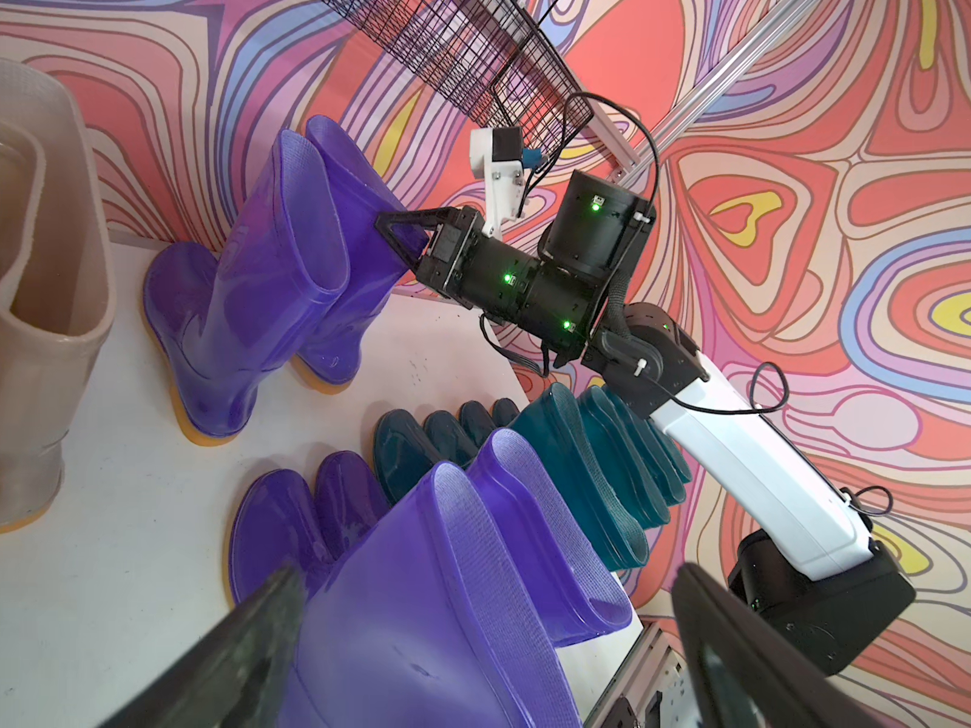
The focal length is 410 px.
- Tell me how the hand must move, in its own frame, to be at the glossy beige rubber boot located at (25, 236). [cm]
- The glossy beige rubber boot located at (25, 236) is 18.6 centimeters left, 5.5 centimeters up and 10.5 centimeters forward.
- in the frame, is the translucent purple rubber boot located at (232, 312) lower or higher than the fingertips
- The translucent purple rubber boot located at (232, 312) is higher in the frame.
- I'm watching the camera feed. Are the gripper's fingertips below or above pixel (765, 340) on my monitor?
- In the photo, the gripper's fingertips are below pixel (765, 340).
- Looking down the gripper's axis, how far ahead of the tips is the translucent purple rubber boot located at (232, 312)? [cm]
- That'd be 23.9 centimeters.
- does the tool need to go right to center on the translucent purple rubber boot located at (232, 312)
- no
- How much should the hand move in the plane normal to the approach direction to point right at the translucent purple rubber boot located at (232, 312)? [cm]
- To line the gripper up with the translucent purple rubber boot located at (232, 312) in its own frame, it should move 20.0 centimeters left and 2.6 centimeters down.
